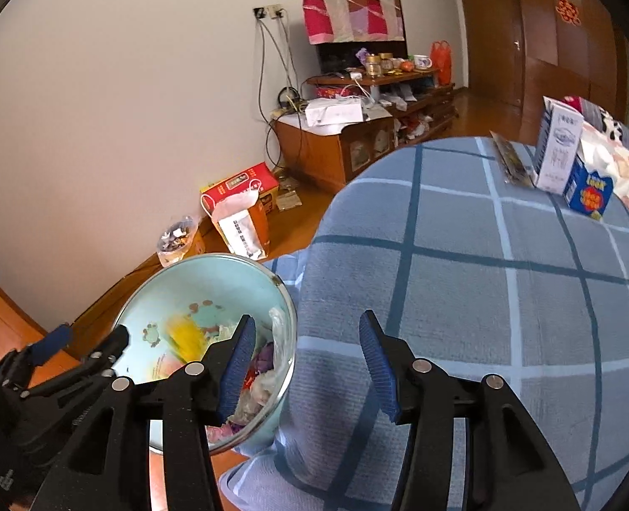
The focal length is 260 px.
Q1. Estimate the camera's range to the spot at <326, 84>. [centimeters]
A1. about 123.1 centimeters

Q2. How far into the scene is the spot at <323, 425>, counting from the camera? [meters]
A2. about 0.135 meters

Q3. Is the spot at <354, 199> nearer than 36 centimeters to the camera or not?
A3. yep

